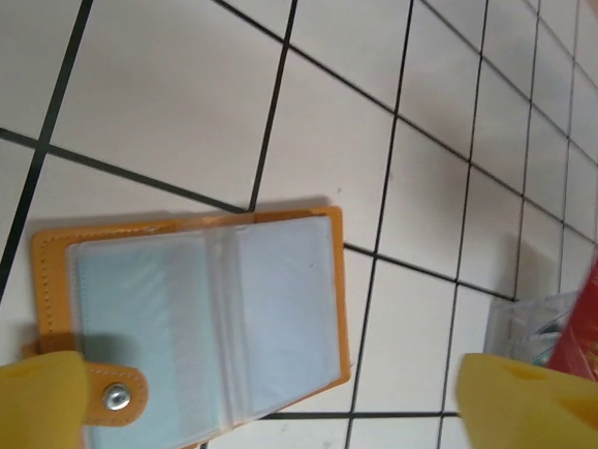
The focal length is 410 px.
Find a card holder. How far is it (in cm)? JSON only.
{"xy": [224, 307], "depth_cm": 19.2}
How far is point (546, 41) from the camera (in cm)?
43.7
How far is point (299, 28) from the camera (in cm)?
23.5
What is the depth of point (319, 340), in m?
0.225
